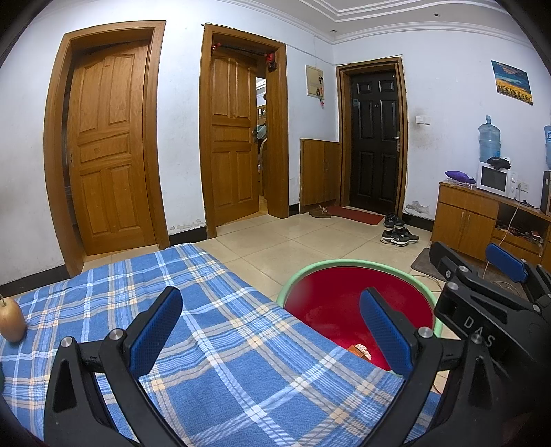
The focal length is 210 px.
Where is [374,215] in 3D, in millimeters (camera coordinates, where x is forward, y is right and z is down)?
(2454, 1274, -158)

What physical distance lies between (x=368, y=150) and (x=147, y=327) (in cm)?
290.7

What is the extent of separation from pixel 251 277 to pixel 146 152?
1234mm

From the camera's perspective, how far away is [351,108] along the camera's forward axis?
245.8 centimetres

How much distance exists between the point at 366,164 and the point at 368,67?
1351 millimetres

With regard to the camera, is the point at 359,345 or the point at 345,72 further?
the point at 345,72

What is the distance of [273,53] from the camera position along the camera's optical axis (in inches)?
68.89

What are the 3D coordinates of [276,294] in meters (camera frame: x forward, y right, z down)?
(1.113, 0.017, 0.366)

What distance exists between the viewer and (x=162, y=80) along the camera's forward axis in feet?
3.880

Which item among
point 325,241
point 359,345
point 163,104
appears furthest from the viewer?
point 325,241

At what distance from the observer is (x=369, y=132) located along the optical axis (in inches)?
92.92

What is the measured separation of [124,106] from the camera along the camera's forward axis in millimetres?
1236

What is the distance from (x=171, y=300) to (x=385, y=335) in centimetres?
9.8

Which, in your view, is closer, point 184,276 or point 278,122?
point 184,276

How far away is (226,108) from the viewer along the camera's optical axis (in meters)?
1.891

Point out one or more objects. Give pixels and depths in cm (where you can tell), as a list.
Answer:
- brown onion (12, 319)
- red basin (292, 280): 32.2 cm
- blue plaid tablecloth (137, 285): 28.1 cm

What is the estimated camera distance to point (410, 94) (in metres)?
1.638

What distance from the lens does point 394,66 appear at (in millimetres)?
1653
